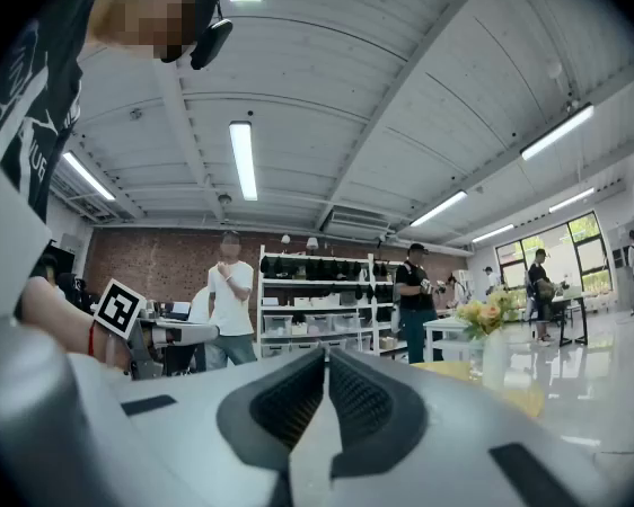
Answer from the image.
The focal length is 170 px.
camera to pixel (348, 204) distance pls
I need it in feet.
9.7 feet

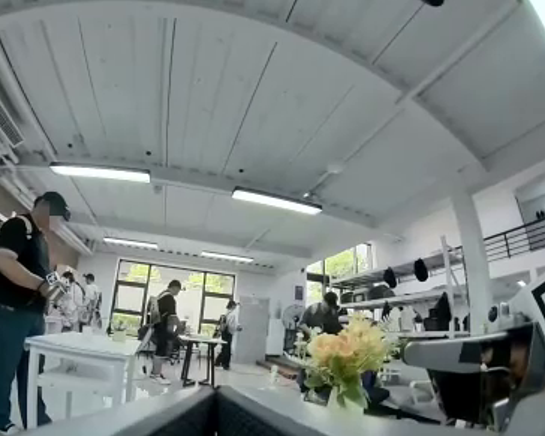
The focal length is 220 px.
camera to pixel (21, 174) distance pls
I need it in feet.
7.1 feet

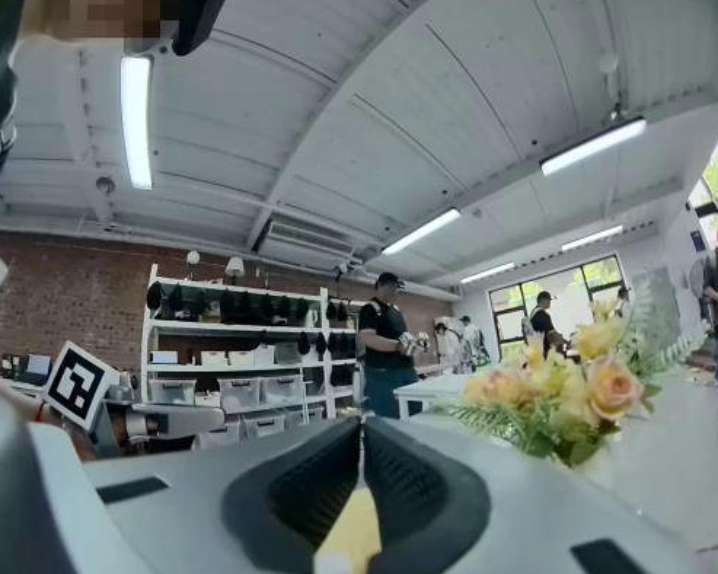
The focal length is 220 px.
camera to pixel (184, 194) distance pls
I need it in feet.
7.0 feet

